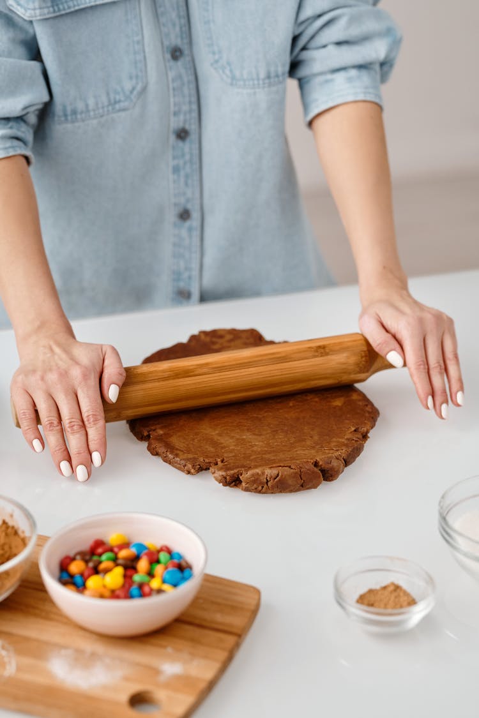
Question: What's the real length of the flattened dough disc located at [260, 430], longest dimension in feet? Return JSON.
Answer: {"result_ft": 0.7}

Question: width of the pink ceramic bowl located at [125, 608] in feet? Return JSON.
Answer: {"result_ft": 0.4}

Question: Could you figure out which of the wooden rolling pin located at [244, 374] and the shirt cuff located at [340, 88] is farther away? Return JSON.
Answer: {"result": "shirt cuff"}

